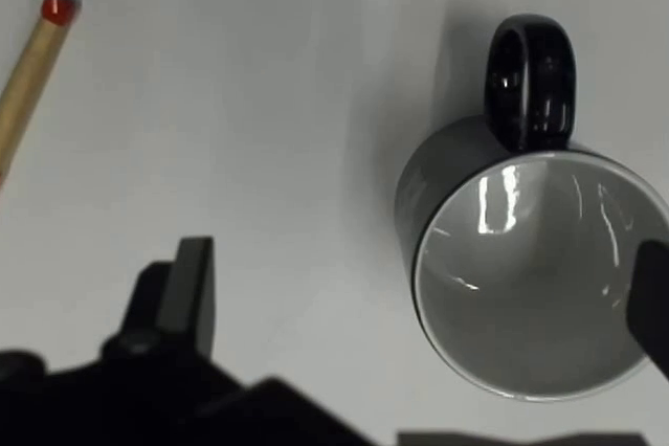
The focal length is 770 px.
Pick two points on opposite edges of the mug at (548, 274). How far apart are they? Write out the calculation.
Physical span ~ 11.7 cm
Endpoints: (458, 122), (613, 384)
Span in the image = sqrt((613 - 458)**2 + (384 - 122)**2) = 304 px
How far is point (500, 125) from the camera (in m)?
0.283
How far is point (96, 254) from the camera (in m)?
0.363
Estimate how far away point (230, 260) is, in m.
0.358
